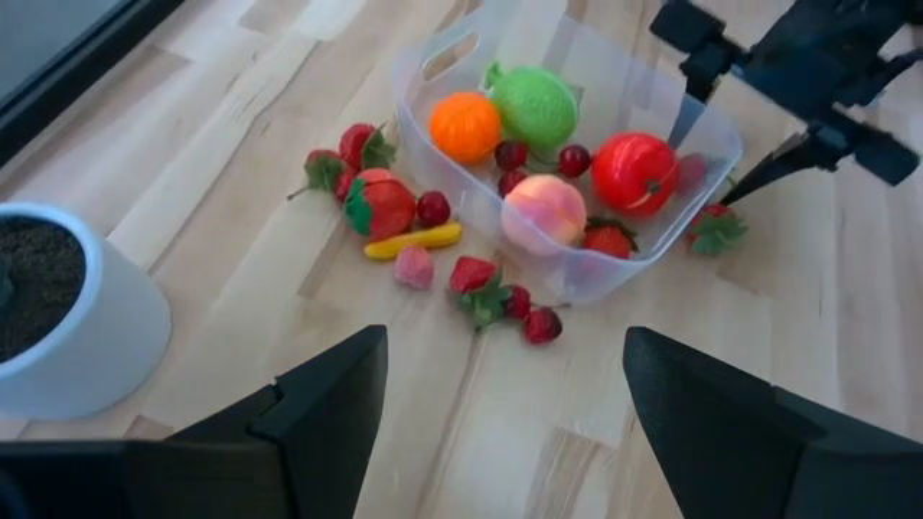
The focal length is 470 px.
1. if the gripper shifts left, is it moving toward the red fruit at <542, 329>?
No
2. From the red fruit at <542, 329> to the big strawberry at <380, 208>: what is the 3D move in camera-relative left/right, up/down and forward/back? (in millimeters)
101 mm to the left, 75 mm up, 4 mm forward
3. Are the fingertips left or right of the cherry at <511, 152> from this viewpoint?
Left
4. Tell me if the red fruit at <542, 329> is up or down from the cherry in this photo.
Down
